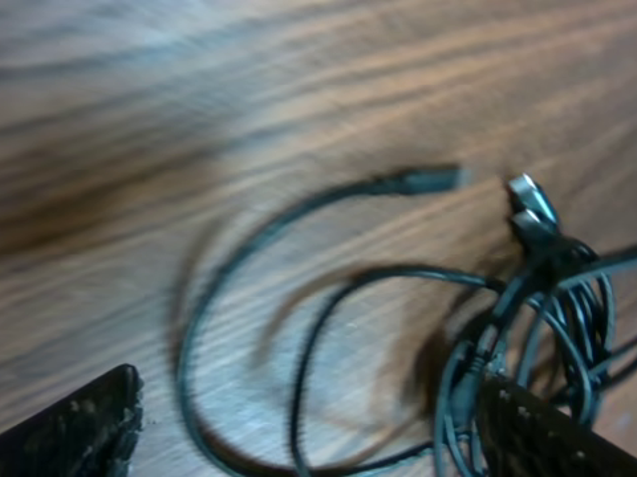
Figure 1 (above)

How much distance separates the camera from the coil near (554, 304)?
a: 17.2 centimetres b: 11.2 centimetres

a

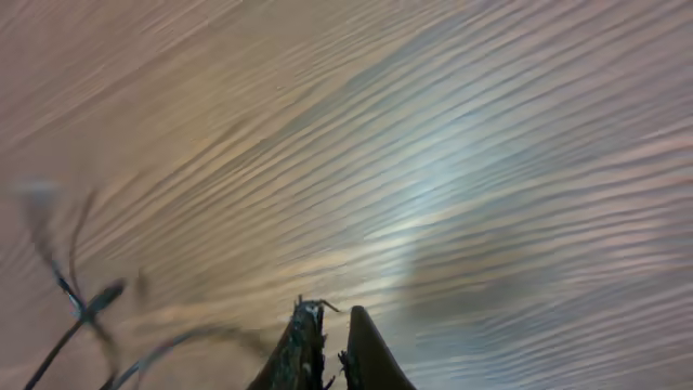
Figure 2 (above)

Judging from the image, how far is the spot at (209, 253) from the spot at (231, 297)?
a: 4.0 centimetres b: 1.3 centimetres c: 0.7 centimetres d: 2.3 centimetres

a

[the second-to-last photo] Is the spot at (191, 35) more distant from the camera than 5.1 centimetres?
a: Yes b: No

a

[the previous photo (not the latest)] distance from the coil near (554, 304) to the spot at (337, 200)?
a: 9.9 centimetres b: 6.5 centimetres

a

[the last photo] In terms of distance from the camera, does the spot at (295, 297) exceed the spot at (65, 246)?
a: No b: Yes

a

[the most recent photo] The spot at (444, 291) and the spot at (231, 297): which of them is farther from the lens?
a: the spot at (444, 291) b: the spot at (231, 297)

b

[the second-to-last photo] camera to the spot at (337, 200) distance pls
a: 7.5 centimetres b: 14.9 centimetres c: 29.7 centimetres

b

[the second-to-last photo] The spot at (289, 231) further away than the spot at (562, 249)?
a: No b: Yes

a

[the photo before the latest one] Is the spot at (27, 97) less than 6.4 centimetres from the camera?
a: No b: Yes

a

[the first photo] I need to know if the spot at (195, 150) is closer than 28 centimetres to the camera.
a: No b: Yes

b

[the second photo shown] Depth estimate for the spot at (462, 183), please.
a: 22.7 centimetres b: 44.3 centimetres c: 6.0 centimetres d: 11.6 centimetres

a

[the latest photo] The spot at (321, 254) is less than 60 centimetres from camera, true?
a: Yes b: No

a

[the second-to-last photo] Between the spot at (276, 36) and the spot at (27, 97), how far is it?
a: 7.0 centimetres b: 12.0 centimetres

a

